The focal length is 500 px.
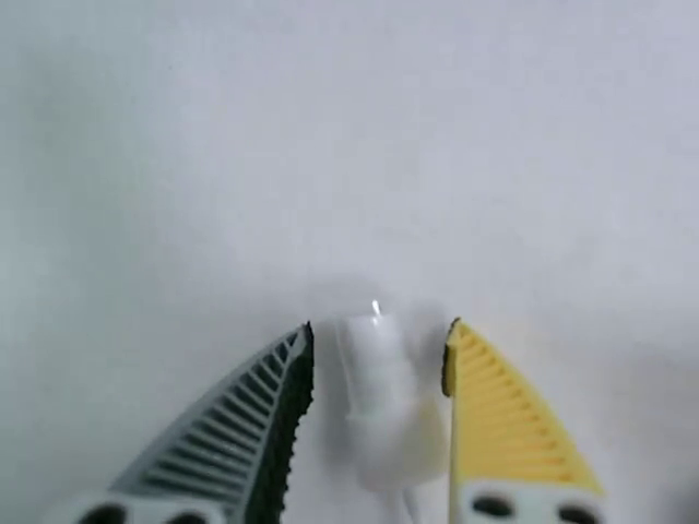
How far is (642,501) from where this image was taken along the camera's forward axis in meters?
0.14
